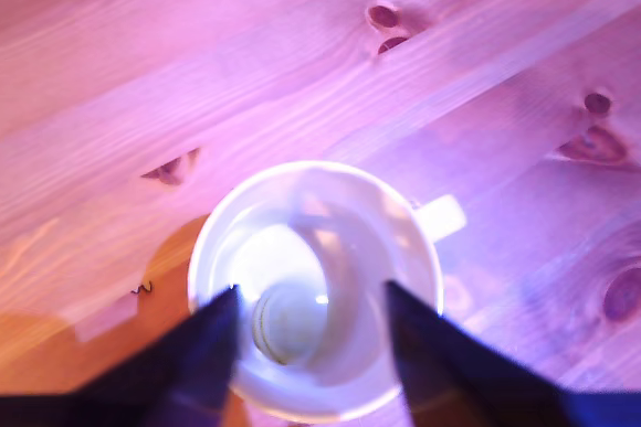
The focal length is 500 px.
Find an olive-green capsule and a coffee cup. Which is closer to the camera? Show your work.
Olive-green capsule: at (287, 322), depth ≈ 22.3 cm
Coffee cup: at (387, 248), depth ≈ 18.7 cm
Compare the depths: 18.7 < 22.3
Closer: coffee cup
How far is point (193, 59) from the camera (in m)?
0.260
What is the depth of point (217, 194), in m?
0.244
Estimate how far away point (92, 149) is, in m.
0.243
